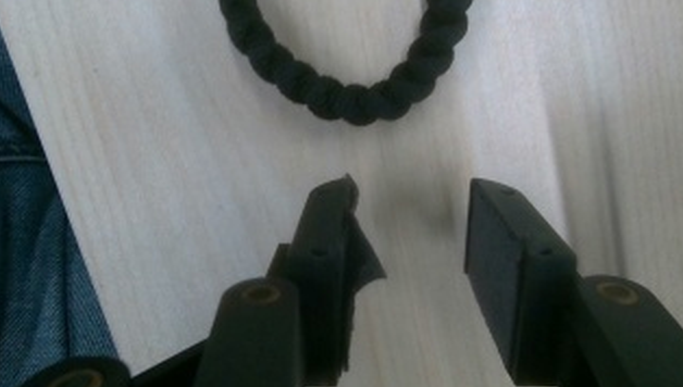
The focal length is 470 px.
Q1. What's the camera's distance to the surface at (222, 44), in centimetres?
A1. Approximately 11.7 centimetres.

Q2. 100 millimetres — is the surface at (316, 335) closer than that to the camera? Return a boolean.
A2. True

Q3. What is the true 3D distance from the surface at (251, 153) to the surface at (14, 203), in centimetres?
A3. They're about 12.2 centimetres apart.

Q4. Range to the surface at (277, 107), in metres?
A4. Roughly 0.119 metres from the viewpoint.

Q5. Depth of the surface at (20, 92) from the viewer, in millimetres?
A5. Roughly 195 millimetres from the viewpoint.

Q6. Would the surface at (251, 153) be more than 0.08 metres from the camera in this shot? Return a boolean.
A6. True

